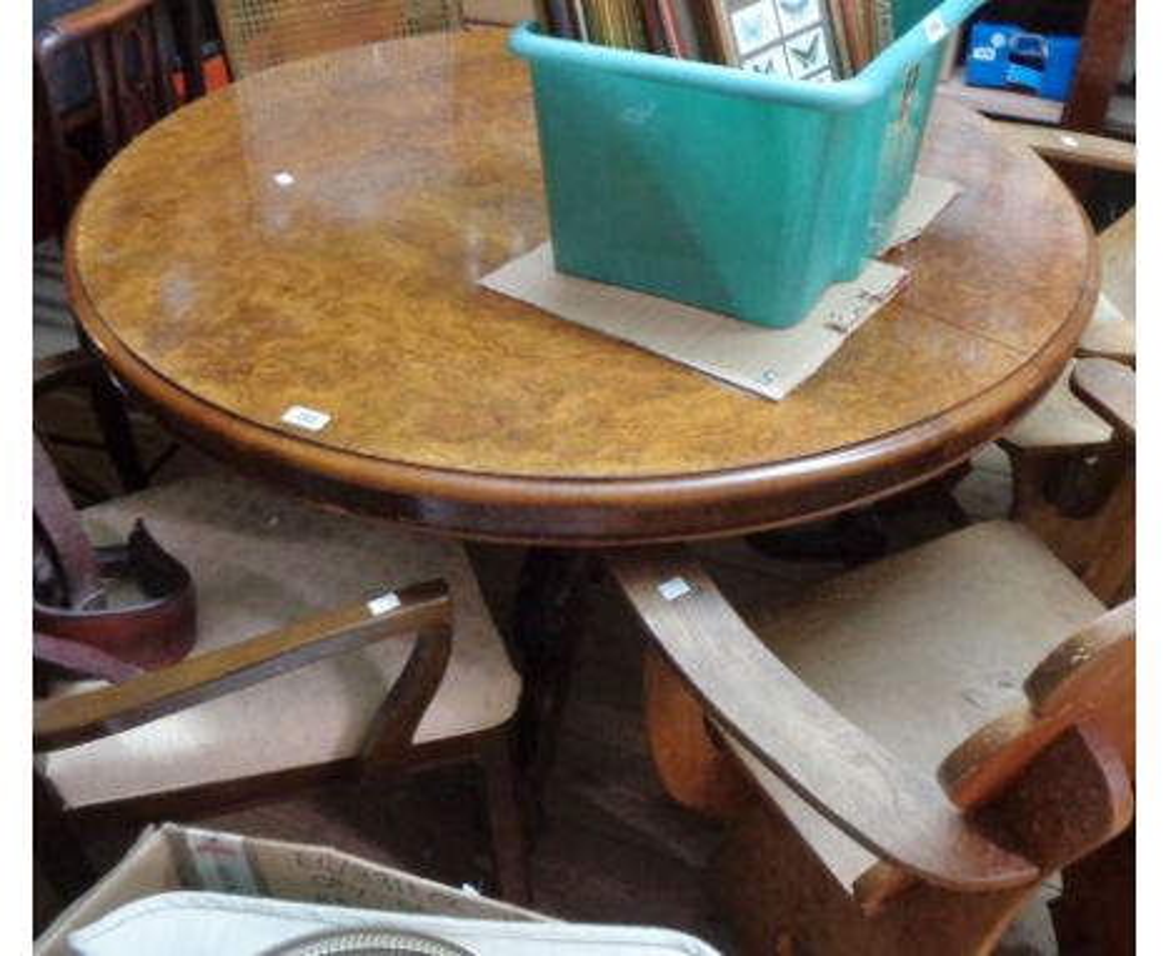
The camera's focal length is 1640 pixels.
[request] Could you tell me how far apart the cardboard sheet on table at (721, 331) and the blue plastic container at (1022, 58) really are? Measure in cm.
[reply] 166 cm.
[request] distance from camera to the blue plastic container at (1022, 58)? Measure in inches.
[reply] 125 in.
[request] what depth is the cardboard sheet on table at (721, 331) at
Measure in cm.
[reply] 180 cm.
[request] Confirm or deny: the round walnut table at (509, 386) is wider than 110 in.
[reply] No.
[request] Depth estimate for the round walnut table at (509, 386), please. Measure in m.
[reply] 1.75 m.
